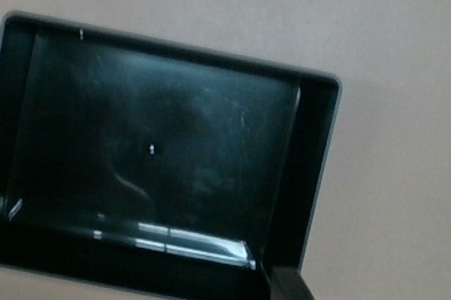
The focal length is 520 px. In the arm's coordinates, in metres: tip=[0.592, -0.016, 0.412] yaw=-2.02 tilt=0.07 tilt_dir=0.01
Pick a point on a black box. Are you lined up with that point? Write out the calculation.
Black box: pixel (311, 181)
Going straight down, the gripper lands at: (151, 121)
Gap right in the image ≈ 0.158 m
Gap up in the image ≈ -0.051 m
Image right, in the arm's axes = (cos(yaw), sin(yaw)) = (cos(-2.02), sin(-2.02)) = (-0.434, -0.901)
Image up, in the arm's axes = (-sin(yaw), cos(yaw)) = (0.901, -0.434)
Move = gap right × image right + gap up × image up = 0.158 × (-0.434, -0.901) + (-0.051) × (0.901, -0.434) = (-0.115, -0.120) m
New position = tip + move = (0.592, -0.016) + (-0.115, -0.120) = (0.477, -0.136) m
Length of the move = √((-0.115)² + (-0.120)²) = 0.166 m
Lined up (within 0.02 m)? 0.166 ≥ 0.02, so no
